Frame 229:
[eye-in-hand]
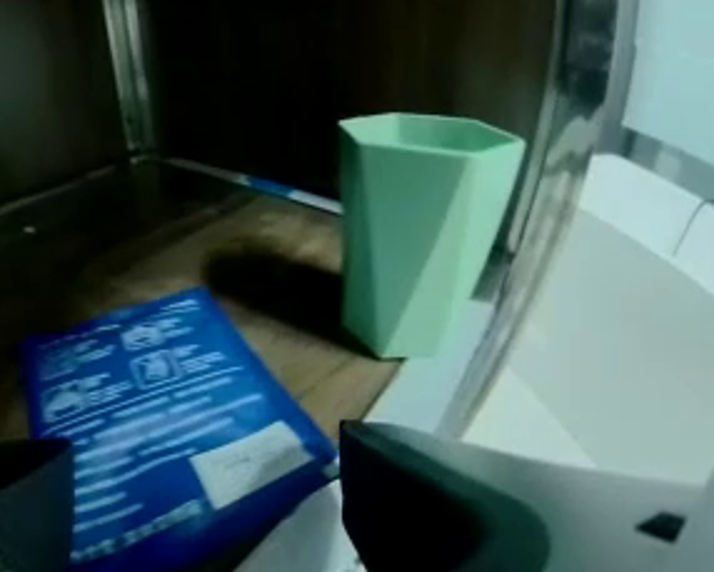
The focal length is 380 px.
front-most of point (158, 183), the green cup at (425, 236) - the green cup at (425, 236)
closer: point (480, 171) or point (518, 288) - point (480, 171)
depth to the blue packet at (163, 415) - 12.2 centimetres
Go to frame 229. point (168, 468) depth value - 10.8 centimetres
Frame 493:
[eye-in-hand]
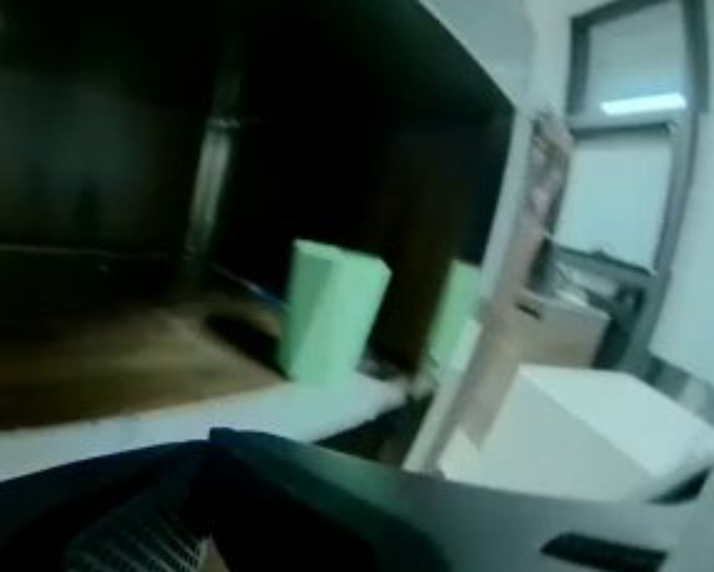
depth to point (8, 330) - 17.7 centimetres
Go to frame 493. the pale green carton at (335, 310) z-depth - 24.9 centimetres
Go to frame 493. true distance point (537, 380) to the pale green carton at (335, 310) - 117.6 centimetres
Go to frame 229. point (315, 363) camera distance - 16.5 centimetres
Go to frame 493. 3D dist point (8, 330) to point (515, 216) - 38.8 centimetres
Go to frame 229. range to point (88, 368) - 13.0 centimetres
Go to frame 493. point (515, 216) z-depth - 31.3 centimetres
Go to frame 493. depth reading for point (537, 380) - 122.8 centimetres
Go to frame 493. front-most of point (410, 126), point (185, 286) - point (410, 126)
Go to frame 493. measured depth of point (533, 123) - 29.8 centimetres
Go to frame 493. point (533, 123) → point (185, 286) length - 38.1 centimetres
